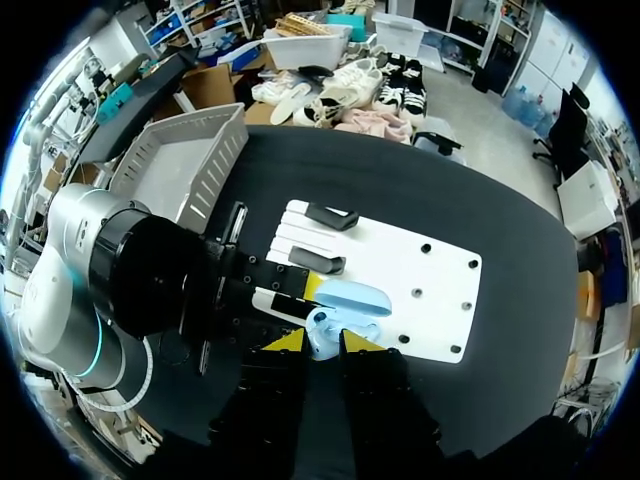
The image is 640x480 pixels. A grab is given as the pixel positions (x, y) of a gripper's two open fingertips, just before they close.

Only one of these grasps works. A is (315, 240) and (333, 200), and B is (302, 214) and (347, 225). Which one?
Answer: A

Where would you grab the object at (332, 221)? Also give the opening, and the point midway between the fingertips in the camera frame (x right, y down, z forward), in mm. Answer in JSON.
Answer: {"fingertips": [[326, 235], [337, 208]], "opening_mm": 42, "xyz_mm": [10, -38, 274]}

